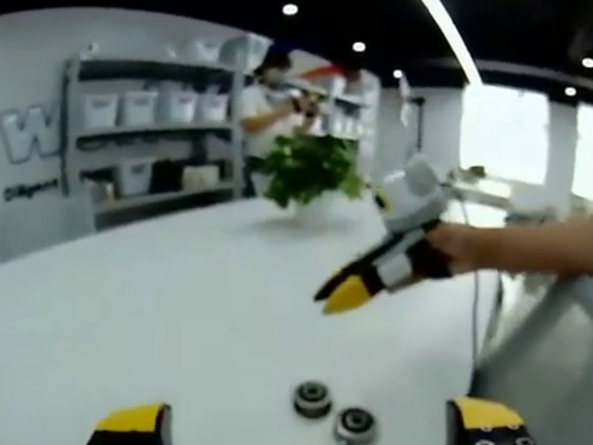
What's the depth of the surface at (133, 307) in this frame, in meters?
0.476 meters
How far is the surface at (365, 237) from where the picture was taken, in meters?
0.910 meters
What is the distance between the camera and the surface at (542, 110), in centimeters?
345.9 centimeters
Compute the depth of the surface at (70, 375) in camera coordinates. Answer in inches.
11.2 inches
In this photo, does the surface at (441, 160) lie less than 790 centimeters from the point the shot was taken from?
yes
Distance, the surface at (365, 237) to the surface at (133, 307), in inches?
26.6 inches
